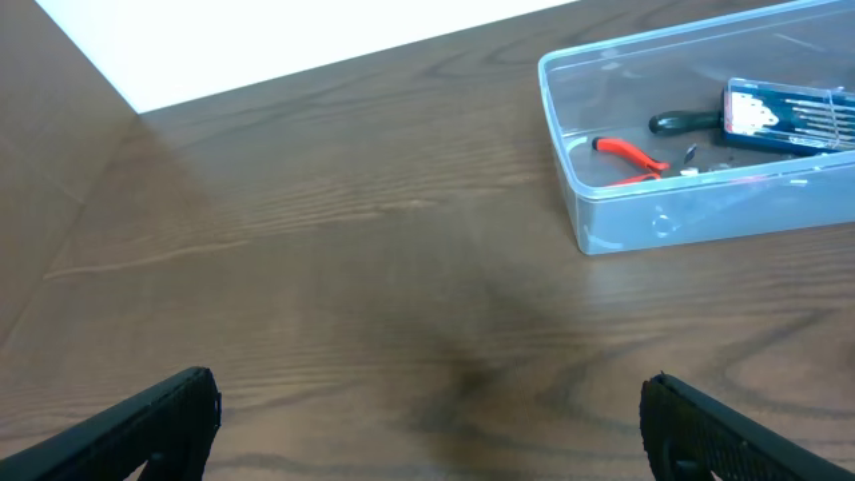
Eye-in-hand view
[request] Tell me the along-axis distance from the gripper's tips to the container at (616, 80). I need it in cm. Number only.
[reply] 38.2
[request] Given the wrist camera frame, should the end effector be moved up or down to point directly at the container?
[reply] up
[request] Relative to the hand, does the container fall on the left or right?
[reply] right
